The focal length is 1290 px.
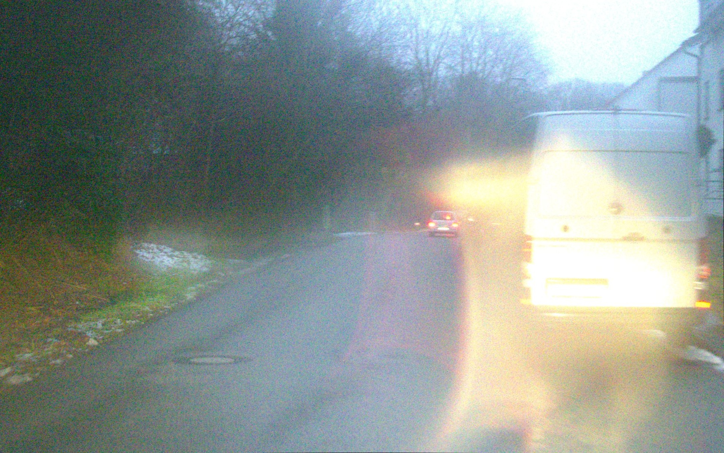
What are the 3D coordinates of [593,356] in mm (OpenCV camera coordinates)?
(2323, 1328, 12823)

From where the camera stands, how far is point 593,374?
12.7 metres

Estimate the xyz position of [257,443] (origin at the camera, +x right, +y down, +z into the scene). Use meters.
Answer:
(-0.65, 1.40, 8.25)

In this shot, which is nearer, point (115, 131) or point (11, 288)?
point (11, 288)

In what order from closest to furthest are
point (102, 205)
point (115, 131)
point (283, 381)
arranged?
point (283, 381) < point (115, 131) < point (102, 205)

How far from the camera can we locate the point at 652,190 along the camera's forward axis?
12.9 metres

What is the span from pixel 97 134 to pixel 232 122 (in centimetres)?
1533

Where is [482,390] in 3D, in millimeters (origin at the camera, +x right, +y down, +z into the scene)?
(1033, 1404, 10824)

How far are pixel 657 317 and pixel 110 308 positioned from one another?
368 inches

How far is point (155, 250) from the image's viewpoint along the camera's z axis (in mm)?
27957

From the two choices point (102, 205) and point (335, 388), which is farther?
point (102, 205)

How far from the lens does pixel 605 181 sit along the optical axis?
42.3ft

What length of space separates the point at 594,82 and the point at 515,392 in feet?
12.1

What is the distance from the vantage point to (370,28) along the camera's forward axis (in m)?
49.2

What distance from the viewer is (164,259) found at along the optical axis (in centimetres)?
2741

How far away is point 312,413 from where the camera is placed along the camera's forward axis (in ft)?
30.8

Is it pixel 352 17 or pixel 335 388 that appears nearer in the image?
pixel 335 388

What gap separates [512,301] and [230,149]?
990 inches

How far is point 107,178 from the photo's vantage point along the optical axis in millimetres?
20454

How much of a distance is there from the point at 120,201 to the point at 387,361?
11.3 metres

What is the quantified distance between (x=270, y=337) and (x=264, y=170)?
104 ft

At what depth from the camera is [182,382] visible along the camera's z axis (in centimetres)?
1138

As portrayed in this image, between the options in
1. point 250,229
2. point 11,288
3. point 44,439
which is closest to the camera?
point 44,439
